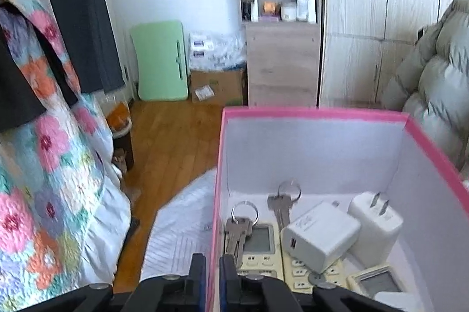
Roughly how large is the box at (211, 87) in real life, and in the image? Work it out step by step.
True size ≈ 38.1 cm
Edges: (190, 88), (244, 87)
Size in pixels = sqrt((244 - 190)^2 + (88 - 87)^2) = 54 px
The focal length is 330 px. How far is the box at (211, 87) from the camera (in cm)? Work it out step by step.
Depth = focal length * true size / size in pixels = 330 * 38.1 / 54 = 232.8 cm
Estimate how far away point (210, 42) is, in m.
2.04
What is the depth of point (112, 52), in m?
0.81
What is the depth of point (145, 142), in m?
1.99
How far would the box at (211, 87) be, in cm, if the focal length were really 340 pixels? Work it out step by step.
Depth = focal length * true size / size in pixels = 340 * 38.1 / 54 = 239.9 cm
